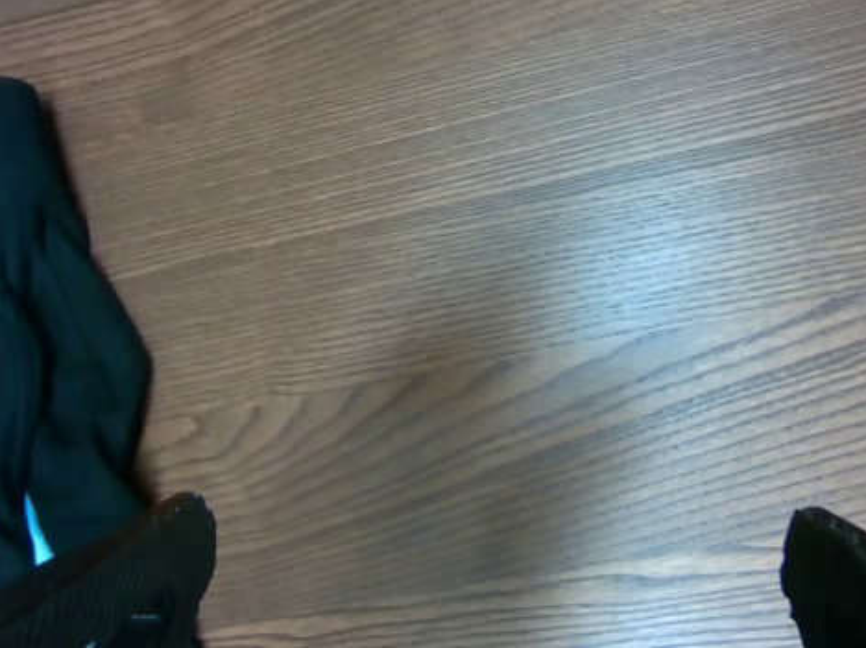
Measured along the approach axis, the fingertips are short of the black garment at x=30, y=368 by 19.8 cm.
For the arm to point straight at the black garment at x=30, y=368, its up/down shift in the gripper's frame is 9.0 cm down.
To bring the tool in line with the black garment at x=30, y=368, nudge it left.
